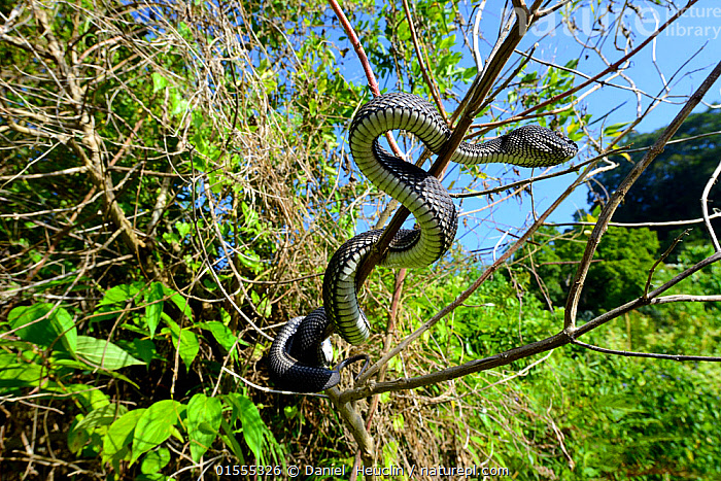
- Please report the distance between the lens and the green leaf near (104, 353).
- about 487 mm
